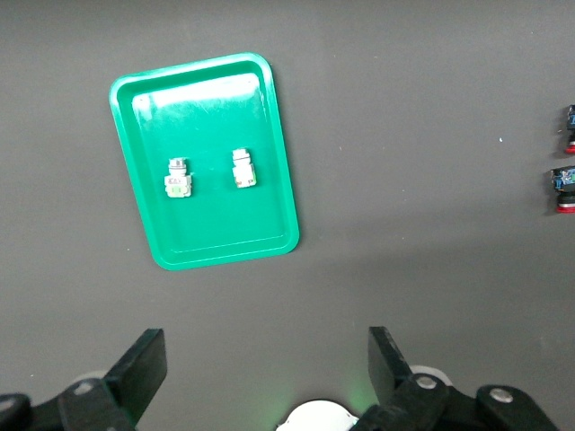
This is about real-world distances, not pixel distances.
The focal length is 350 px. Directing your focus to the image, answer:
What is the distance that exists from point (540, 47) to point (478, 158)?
7.35 inches

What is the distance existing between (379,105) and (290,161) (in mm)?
171

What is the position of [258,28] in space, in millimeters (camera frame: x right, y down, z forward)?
(-50, -301, 544)

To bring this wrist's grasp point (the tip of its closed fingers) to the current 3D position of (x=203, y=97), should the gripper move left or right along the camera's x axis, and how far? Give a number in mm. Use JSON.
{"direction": "left", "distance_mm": 133}

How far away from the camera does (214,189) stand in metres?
0.61

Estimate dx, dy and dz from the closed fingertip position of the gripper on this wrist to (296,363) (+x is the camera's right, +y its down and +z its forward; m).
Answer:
(0.022, 0.224, 0.526)

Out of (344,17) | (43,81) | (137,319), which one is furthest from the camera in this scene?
(137,319)

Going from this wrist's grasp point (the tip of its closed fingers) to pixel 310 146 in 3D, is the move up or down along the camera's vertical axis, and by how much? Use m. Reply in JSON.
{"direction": "up", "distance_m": 0.184}

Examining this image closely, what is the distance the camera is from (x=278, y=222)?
620mm

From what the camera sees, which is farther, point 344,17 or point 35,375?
point 35,375

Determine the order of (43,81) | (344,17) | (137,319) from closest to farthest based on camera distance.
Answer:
(344,17) → (43,81) → (137,319)

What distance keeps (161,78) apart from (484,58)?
0.52m

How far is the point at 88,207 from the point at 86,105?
17.7 cm

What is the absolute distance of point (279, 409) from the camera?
2.361 feet

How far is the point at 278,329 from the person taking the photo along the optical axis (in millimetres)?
673

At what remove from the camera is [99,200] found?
0.62m

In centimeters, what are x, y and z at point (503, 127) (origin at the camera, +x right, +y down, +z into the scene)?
(35.2, -15.2, 56.9)

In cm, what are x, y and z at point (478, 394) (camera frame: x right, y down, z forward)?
(5.7, 5.3, 10.4)

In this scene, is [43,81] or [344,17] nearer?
[344,17]

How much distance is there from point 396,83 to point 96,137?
511 millimetres

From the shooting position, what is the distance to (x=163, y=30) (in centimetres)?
54.8

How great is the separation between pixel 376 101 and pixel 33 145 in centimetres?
59.0

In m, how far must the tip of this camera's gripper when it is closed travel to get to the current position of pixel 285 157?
0.43

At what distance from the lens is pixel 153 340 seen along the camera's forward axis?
0.14 m

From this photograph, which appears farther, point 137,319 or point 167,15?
point 137,319

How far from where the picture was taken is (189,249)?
25.13 inches

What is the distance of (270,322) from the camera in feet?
2.20
